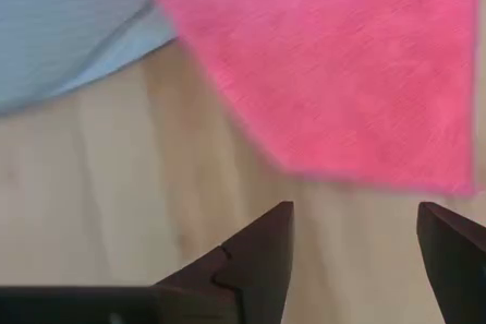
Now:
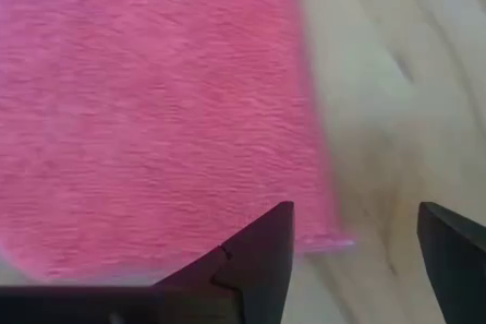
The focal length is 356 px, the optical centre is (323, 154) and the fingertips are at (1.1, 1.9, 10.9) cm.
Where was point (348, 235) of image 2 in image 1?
[483, 188]
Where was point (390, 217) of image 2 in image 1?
out of view
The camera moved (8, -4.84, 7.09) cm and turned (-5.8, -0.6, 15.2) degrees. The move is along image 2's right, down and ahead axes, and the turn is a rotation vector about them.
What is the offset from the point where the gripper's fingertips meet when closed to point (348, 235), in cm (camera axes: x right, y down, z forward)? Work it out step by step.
In image 1: (483, 188)
Lens distortion: small
Without the rotation = (483, 188) rotated by (5.8, 0.6, -15.2) degrees = (486, 109)
Disparity in x = 486 - 348 = 138 px
Pixels from centre = 486 - 323 = 163 px
Depth = (focal length * move right - pixels from centre * move ahead) / disparity = (356 * 8 - 163 * 7.09) / 138 = (2848 - 1155.67) / 138 = 1692.33 / 138 = 12.3 cm
Right of the camera = (x - centre x) * depth / focal length = (348 - 323) * 12.3 / 356 = 0.9 cm
Down from the camera = (y - centre y) * depth / focal length = (235 - 154) * 12.3 / 356 = 2.8 cm
From the fingertips = (right, down, depth) - fingertips = (0.9, 2.8, 12.3) - (1.1, 1.9, 10.9) = (-0.2, 0.9, 1.4) cm
Between the fingers? maybe
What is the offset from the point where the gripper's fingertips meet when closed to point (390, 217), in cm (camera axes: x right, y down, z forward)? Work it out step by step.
In image 1: out of view, so can't triangulate
Estimated depth ~ 12.7 cm
Right of the camera = (x - centre x) * depth / focal length = (390 - 323) * 12.7 / 356 = 2.4 cm
Down from the camera = (y - centre y) * depth / focal length = (217 - 154) * 12.7 / 356 = 2.2 cm
From the fingertips = (right, down, depth) - fingertips = (2.4, 2.2, 12.7) - (1.1, 1.9, 10.9) = (1.3, 0.3, 1.8) cm
Between the fingers? no
